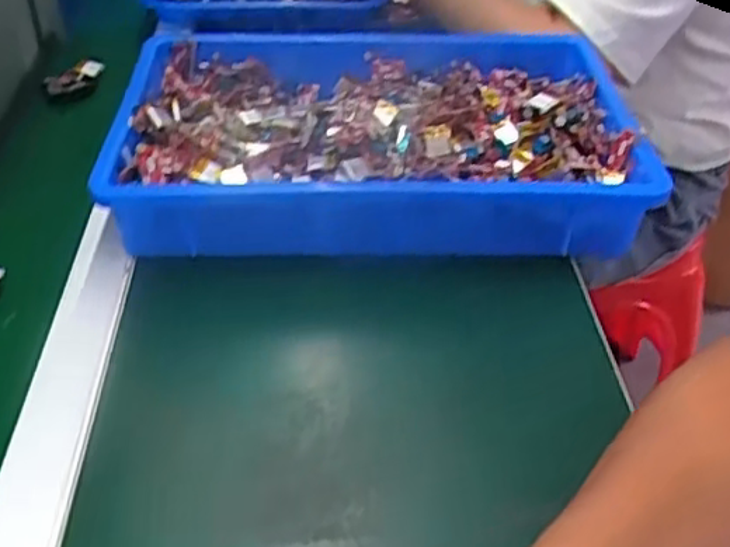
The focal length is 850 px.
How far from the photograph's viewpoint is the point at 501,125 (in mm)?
625

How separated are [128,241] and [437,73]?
0.308 metres

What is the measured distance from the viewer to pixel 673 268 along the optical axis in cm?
108.9

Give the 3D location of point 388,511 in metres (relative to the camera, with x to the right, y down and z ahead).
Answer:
(0.011, 0.118, 0.424)

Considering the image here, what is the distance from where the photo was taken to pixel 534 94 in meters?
0.650

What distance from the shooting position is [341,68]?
2.337 feet

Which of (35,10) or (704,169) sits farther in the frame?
(35,10)

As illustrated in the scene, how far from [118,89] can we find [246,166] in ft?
1.017

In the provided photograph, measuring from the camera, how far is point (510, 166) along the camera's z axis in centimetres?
58.8

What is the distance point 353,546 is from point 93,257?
268 mm

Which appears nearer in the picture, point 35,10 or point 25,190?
point 25,190

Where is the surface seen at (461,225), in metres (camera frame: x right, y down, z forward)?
(0.063, -0.032, 0.561)

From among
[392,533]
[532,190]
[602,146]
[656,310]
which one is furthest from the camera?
[656,310]

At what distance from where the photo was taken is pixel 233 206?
0.533 meters

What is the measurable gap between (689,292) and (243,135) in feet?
2.405

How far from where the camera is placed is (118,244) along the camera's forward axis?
1.822ft

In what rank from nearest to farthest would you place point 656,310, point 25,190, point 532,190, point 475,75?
point 532,190
point 475,75
point 25,190
point 656,310

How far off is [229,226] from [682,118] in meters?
0.575

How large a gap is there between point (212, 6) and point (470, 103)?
340mm

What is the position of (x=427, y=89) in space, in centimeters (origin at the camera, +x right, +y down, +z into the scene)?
(5.1, -15.0, 69.4)

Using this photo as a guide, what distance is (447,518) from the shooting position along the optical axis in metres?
0.421

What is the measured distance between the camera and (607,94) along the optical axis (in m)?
0.649
